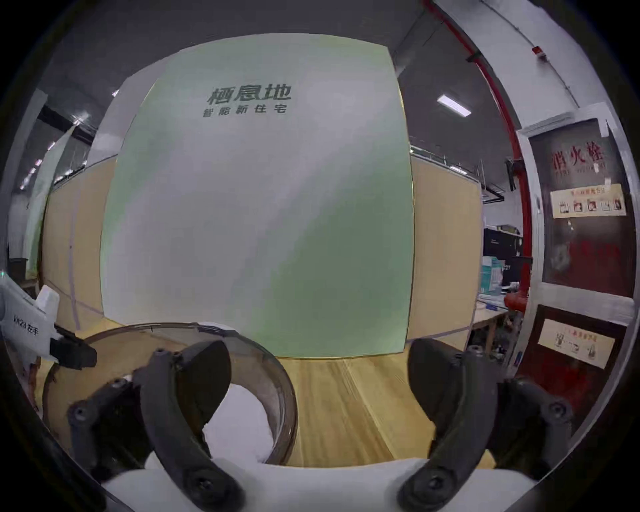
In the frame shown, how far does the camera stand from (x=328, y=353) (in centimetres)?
49.8

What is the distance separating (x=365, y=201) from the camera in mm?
508

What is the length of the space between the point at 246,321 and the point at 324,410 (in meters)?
0.304

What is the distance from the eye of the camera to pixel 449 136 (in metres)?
3.990

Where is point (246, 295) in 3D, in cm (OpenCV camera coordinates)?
(-19.5, 10.4, 47.3)

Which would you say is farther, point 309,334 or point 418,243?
point 418,243

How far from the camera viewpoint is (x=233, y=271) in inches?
18.46

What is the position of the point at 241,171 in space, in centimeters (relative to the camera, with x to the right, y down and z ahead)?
(-22.3, -23.9, 47.0)

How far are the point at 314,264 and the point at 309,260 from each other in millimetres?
17

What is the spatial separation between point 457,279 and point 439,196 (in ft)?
1.068

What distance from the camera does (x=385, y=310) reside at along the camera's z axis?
1.687ft

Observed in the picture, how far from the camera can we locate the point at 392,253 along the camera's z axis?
51.6 centimetres

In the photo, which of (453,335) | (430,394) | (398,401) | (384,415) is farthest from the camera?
(453,335)

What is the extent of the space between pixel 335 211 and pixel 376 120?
0.368 m

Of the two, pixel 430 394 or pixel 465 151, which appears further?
pixel 465 151

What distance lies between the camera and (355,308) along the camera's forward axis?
1.658ft

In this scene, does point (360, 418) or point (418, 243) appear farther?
point (418, 243)

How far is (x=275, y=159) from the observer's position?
1.580 feet

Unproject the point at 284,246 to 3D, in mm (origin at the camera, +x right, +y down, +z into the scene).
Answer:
(-92, -25, 485)

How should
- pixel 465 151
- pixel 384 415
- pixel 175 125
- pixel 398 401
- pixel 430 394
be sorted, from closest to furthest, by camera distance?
pixel 430 394, pixel 384 415, pixel 398 401, pixel 175 125, pixel 465 151

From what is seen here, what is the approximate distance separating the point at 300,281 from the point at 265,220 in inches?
7.25

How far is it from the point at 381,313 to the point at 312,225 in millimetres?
316

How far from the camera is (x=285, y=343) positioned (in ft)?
1.590
